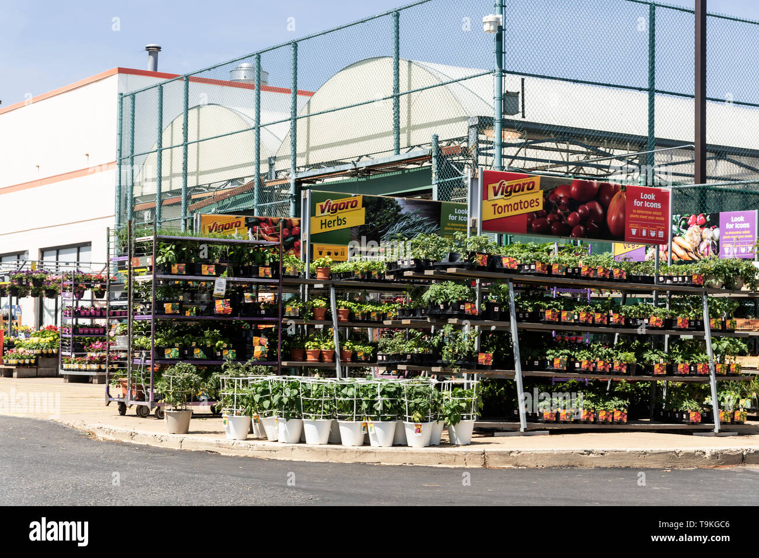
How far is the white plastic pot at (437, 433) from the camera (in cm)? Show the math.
Edge pixels: (439, 420), (434, 445)
Physical size ≈ 31.2 cm
Apparent size = √((439 − 434)² + (445 − 420)²) = 25 px
Focal length ≈ 970 px
Depth = focal length × physical size / apparent size = 970 × 31.2 / 25 = 1210.6 cm
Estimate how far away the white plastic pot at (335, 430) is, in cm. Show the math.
Edge pixels: (336, 419), (334, 444)
Physical size ≈ 30.5 cm
Apparent size = √((336 − 334)² + (444 − 419)²) = 25 px
Depth = focal length × physical size / apparent size = 970 × 30.5 / 25 = 1183.4 cm
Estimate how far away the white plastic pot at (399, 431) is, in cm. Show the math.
Edge pixels: (399, 419), (399, 445)
Physical size ≈ 31.3 cm
Apparent size = 445 − 419 = 26 px
Depth = focal length × physical size / apparent size = 970 × 31.3 / 26 = 1167.7 cm
